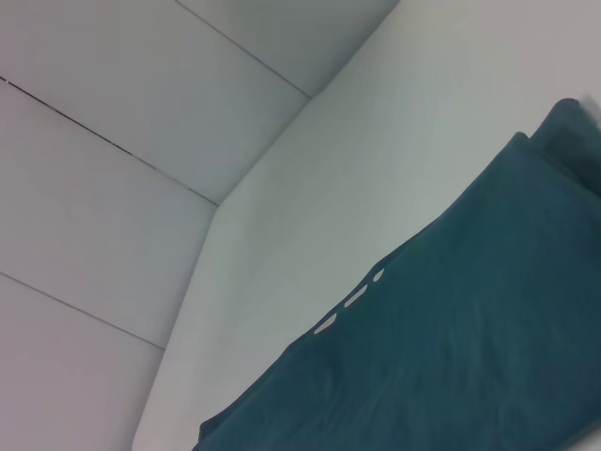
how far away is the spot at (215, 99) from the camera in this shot Its depth is about 1.088 metres.
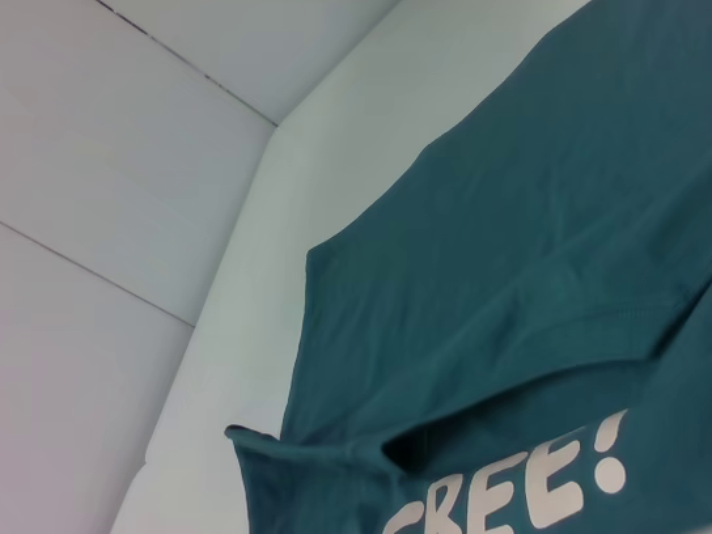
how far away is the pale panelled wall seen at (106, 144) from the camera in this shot Its depth is about 1.059 metres.
